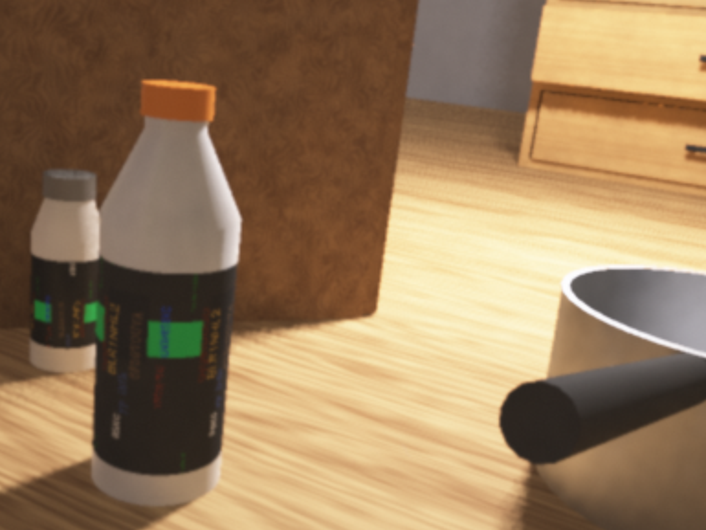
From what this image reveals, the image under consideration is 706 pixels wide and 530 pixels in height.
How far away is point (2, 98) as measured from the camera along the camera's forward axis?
1.673 ft

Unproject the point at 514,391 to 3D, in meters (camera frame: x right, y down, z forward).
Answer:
(0.042, 0.033, 0.229)

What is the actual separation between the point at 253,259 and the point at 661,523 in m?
0.326

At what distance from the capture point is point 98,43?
52.5 cm

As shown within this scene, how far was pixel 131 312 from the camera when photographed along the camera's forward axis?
34.7cm

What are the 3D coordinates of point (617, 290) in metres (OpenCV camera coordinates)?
(0.150, 0.015, 0.505)

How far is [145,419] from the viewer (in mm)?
358

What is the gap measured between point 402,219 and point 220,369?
696 mm

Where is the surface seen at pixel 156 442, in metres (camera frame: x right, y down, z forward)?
(-0.084, 0.077, 0.361)

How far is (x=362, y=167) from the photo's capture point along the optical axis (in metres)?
0.625

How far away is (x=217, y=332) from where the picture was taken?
36.3 cm

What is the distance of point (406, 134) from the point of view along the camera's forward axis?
6.600 feet

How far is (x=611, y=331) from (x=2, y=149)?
0.368 metres

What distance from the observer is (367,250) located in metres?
0.646

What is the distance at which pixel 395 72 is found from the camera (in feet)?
2.032
